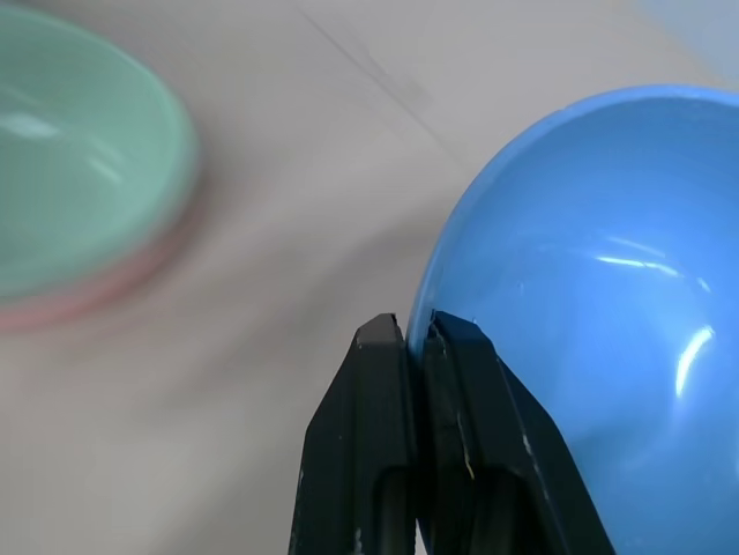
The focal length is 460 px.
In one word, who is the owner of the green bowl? Unknown
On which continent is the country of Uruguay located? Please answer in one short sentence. Uruguay is located in South America.
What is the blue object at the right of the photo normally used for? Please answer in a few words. Holding or serving food
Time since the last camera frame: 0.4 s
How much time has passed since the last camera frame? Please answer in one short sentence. The time since the last camera frame is 0.4 s.
Work out how far the blue bowl at <601, 290> is from the camera's viewpoint. About 13.8 centimetres from the camera.
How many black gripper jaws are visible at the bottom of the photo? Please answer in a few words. Two gripper jaws
